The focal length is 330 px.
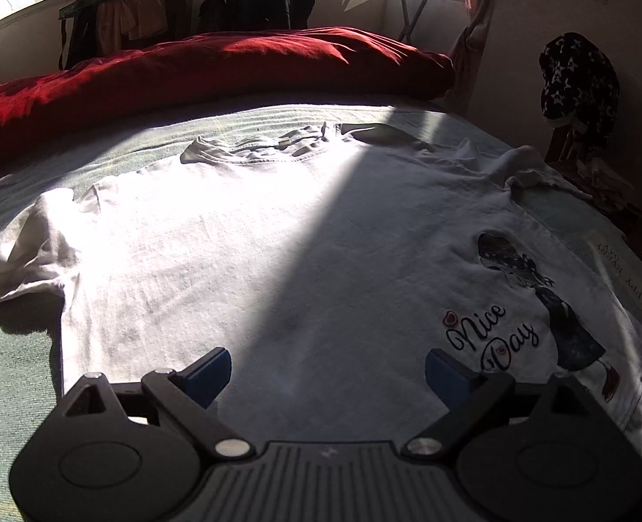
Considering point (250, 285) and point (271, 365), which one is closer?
point (271, 365)

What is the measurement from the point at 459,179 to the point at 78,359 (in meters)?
0.398

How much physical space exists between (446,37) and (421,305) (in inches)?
88.59

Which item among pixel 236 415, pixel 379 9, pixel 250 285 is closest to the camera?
pixel 236 415

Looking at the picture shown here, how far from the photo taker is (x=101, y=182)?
0.283 meters

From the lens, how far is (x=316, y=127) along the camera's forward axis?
1.370 feet

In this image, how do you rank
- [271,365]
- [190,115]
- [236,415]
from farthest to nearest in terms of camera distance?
[190,115] → [271,365] → [236,415]

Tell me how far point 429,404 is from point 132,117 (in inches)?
24.19

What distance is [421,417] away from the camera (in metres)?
0.148

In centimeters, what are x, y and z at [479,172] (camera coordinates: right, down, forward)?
(20.7, -11.8, 38.3)

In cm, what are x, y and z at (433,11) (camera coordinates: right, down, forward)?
(76.7, -175.9, 169.3)

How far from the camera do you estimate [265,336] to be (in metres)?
0.178

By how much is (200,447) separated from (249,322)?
0.407 feet

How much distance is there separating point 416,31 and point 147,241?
2534mm

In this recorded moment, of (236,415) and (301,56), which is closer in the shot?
(236,415)

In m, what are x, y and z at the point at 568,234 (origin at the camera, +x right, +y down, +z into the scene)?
(0.316, -0.038, 0.330)

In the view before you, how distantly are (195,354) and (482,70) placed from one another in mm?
2016

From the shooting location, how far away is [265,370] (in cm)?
16.1

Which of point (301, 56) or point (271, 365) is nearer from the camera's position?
point (271, 365)

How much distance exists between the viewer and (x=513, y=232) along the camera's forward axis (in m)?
0.291

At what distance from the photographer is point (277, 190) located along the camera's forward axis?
0.295 m

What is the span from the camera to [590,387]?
6.52 inches

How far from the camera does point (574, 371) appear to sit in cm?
17.6
